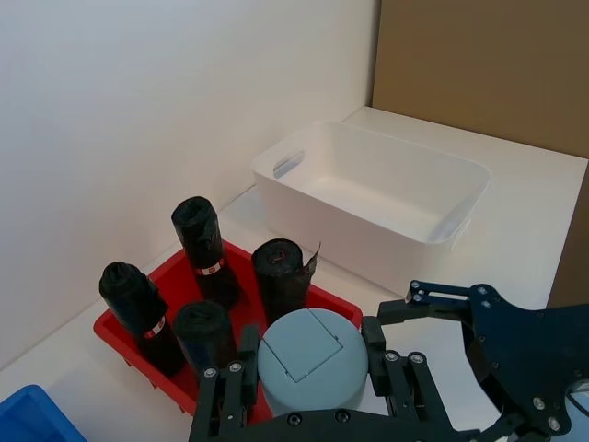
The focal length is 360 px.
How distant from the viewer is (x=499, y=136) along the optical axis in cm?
78.6

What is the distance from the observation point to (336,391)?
0.156 metres

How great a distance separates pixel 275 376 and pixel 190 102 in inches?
17.21

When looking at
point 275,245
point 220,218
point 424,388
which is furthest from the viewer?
point 220,218

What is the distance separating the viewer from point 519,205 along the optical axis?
60.8cm

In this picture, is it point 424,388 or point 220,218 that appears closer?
point 424,388

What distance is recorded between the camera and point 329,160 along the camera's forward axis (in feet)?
2.170

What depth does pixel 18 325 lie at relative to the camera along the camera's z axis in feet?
1.387

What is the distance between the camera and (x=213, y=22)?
1.604 feet

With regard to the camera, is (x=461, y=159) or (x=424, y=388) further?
(x=461, y=159)

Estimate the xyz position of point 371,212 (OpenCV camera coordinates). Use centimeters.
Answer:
(12.7, -0.6, 61.2)

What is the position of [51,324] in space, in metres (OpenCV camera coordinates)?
(-0.312, 0.138, 0.457)

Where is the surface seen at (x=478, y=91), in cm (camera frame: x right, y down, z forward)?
(38.8, -26.5, 76.7)

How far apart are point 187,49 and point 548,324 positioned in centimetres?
48.2

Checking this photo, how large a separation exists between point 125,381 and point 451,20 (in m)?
0.841

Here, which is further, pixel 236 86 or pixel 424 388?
pixel 236 86

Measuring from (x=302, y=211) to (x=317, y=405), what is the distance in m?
0.355

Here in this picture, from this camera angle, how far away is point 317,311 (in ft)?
0.590

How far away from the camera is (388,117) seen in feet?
2.915

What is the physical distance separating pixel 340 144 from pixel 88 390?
501 millimetres

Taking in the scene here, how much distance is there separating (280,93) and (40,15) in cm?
38.7

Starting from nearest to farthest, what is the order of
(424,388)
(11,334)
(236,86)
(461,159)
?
(424,388), (11,334), (461,159), (236,86)

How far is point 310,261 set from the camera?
31.9 cm
